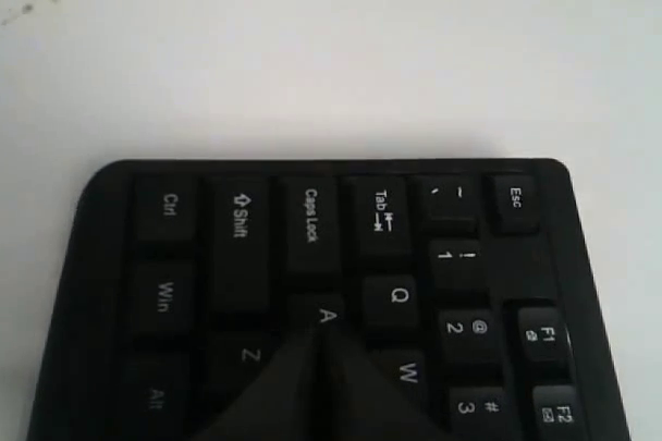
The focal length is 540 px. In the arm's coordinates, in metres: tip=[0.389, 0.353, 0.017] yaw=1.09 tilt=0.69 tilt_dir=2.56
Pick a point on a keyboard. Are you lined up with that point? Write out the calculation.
Keyboard: pixel (200, 234)
Spot straight below the gripper: (308, 394)
Gap right in the image ≈ -0.030 m
Gap up in the image ≈ 0.038 m
Image right, in the arm's axes = (cos(yaw), sin(yaw)) = (cos(1.09), sin(1.09)) = (0.462, 0.887)
Image up, in the arm's axes = (-sin(yaw), cos(yaw)) = (-0.887, 0.462)
Move = gap right · image right + gap up · image up = -0.030 · (0.462, 0.887) + 0.038 · (-0.887, 0.462) = (-0.048, -0.009) m
Goal = tip + move = (0.389, 0.353) + (-0.048, -0.009) = (0.341, 0.344) m
Distance to move = √((-0.048)² + (-0.009)²) = 0.049 m
Lined up (within 0.02 m)? 0.049 ≥ 0.02, so no
